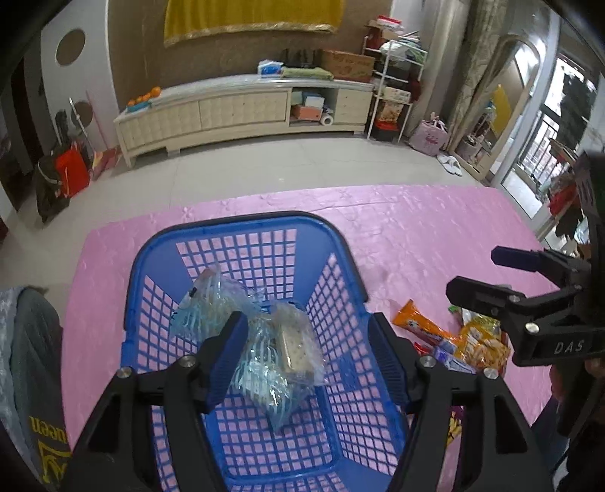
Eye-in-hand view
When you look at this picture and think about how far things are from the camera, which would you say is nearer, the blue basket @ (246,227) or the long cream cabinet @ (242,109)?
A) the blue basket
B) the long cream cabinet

A)

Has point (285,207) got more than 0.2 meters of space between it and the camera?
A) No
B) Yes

B)

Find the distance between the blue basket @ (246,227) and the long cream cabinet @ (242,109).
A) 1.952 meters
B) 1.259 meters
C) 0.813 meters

B)

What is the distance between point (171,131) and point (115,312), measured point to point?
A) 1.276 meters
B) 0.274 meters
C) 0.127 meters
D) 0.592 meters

A)

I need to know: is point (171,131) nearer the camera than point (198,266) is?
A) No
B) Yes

A)

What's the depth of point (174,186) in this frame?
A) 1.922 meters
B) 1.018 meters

B)

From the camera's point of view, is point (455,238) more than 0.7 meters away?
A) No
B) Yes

A)

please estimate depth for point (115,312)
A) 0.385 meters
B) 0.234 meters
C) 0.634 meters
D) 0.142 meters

B)

